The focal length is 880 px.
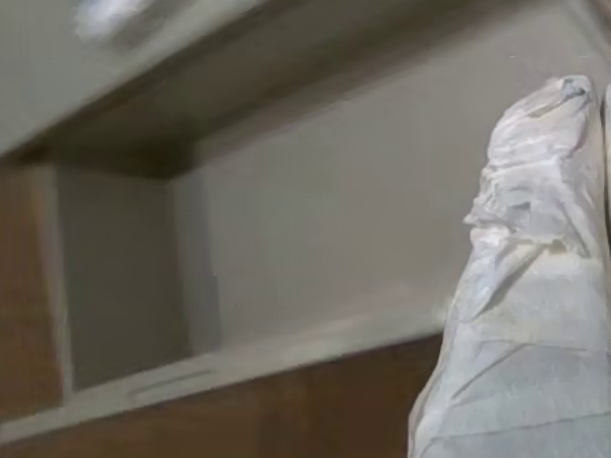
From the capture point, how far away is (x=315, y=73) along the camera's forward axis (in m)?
0.93

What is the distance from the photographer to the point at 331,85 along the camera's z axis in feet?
3.13

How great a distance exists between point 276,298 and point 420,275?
213 mm

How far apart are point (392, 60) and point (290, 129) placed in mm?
157

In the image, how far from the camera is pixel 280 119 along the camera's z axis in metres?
1.01

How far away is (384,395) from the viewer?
1.42 m

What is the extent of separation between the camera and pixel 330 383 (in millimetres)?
1501

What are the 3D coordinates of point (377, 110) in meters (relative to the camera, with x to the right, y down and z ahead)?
(0.075, -0.122, 0.910)

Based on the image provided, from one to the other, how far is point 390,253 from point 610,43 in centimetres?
32.4

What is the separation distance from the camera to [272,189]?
1021mm

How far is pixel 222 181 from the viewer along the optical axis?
1.08 meters

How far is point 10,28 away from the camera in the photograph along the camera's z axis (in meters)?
1.01

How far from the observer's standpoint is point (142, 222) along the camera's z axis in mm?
1127

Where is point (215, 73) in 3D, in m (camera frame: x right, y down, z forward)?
(-0.083, -0.151, 0.885)

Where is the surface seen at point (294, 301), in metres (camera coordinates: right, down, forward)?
(-0.007, 0.078, 0.992)

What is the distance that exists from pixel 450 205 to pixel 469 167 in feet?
0.14

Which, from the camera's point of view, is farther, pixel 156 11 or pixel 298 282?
pixel 298 282

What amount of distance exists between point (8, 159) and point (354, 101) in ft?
1.19

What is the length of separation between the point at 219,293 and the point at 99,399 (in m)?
0.24
